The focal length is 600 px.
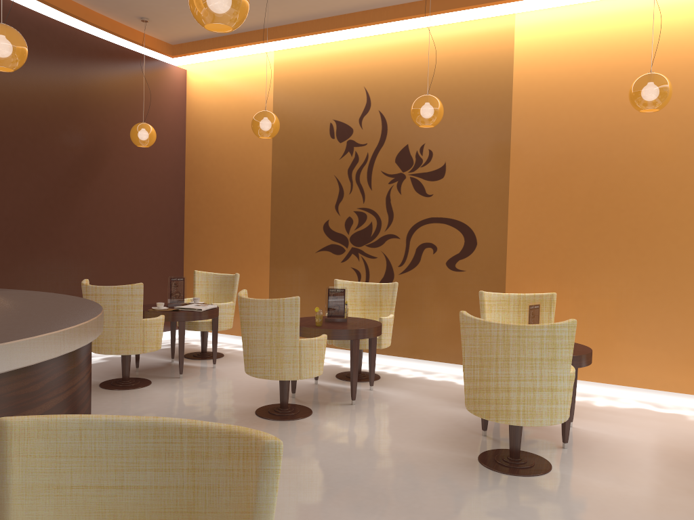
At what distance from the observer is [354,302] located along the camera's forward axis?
669cm

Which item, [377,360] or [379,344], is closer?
[379,344]

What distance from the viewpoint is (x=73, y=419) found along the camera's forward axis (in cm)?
156

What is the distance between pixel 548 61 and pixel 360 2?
207 centimetres

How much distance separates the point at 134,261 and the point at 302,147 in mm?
2652

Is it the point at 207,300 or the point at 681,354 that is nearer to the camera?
the point at 681,354

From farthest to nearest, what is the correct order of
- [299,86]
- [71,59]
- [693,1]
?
[299,86], [71,59], [693,1]

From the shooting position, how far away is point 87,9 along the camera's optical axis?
6.79 m

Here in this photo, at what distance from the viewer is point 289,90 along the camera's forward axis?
769 cm

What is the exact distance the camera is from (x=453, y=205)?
6675mm

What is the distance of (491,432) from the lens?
4.66m

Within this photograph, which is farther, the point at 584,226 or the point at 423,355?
the point at 423,355

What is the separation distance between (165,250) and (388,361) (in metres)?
3.47

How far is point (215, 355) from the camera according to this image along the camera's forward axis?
6639mm

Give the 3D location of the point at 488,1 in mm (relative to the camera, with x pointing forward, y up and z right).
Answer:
(5991, 2584, 1415)

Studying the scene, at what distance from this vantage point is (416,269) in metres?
6.90

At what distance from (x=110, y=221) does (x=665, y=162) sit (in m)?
6.22

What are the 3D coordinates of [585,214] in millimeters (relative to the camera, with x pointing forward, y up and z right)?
(6007, 450, 2388)

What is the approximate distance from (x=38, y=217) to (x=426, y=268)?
4.30 meters

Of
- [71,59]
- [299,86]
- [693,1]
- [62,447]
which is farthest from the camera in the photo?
[299,86]

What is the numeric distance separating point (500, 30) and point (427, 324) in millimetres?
3286

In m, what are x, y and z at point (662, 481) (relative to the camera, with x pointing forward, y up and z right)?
(3.78, -1.39, 1.98)

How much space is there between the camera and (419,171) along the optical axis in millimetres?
6854
